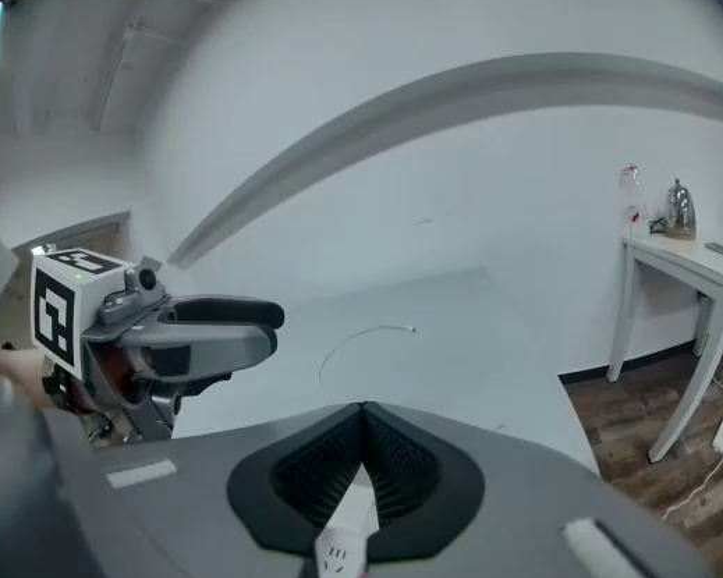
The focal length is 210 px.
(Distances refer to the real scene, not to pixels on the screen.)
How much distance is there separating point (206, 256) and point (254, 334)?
2.031 meters

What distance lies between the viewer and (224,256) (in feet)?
4.989

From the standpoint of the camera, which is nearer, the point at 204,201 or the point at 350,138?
the point at 350,138

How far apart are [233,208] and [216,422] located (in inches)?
53.78

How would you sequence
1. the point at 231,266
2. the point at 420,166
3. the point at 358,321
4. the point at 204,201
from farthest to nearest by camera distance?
the point at 231,266
the point at 204,201
the point at 420,166
the point at 358,321

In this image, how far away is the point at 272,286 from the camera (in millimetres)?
1394

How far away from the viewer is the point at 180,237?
4.726 ft

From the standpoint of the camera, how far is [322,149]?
0.937 m

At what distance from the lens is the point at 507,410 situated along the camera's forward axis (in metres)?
0.221

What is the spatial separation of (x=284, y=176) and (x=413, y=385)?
3.945 feet

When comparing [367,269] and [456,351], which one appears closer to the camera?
[456,351]

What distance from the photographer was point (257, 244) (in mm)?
1324

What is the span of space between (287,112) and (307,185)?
374mm

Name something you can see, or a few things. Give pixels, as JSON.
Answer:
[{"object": "small white side table", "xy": [716, 262]}, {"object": "thinner cable", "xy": [357, 333]}]

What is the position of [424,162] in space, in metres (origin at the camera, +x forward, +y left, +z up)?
(0.790, -0.259, 0.535)

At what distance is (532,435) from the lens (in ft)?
0.564

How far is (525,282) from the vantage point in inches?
30.51

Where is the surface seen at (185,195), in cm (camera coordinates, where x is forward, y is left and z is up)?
(123.5, 129.8, 70.4)
